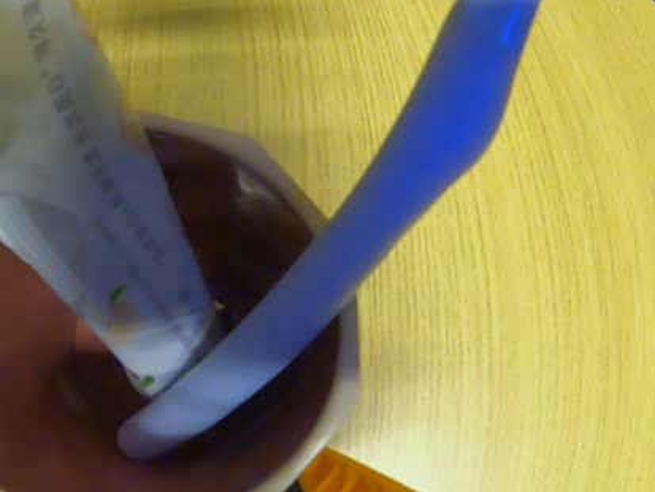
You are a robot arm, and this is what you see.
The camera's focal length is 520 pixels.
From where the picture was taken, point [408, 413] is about 17.3 cm away.
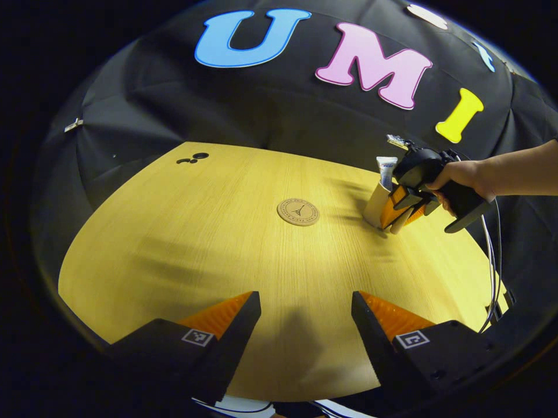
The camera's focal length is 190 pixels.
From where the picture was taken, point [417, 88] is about 35.0 cm away.
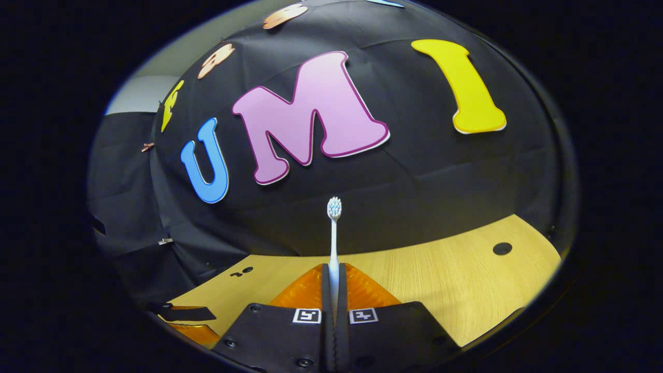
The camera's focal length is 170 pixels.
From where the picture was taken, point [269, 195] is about 42.8 cm away.
